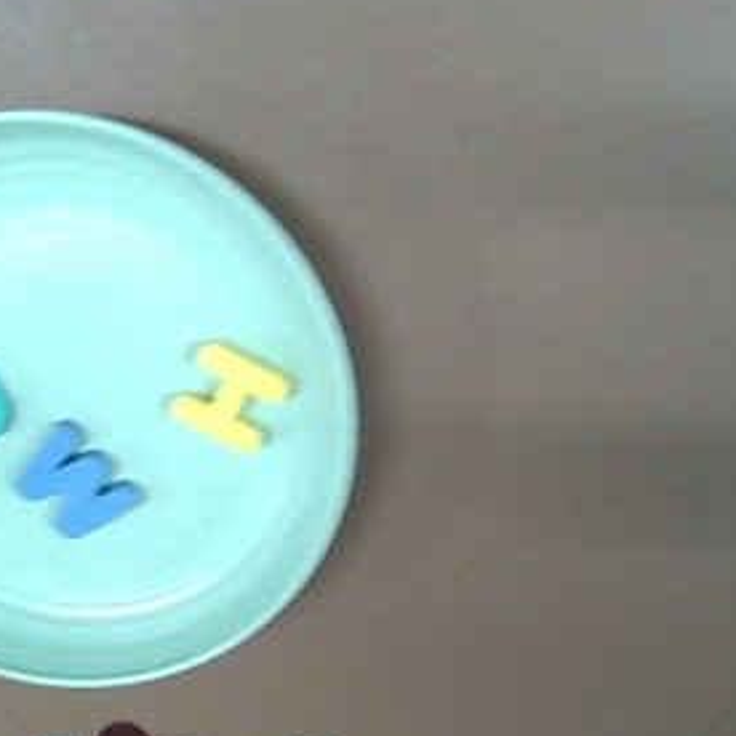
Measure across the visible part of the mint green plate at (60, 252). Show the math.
True size ≈ 19.8 cm
Opposite edges: (58, 113), (58, 684)
Size in pixels = 684 - 113 = 571 px
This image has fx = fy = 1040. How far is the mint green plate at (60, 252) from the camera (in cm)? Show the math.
Distance from the camera = focal length · true size / size in pixels = 1040 · 19.8 / 571 = 36.1 cm
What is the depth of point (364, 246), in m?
0.338
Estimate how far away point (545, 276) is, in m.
0.336
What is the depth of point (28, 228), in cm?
34.1
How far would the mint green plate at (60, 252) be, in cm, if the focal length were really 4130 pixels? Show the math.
Distance from the camera = focal length · true size / size in pixels = 4130 · 19.8 / 571 = 143.2 cm
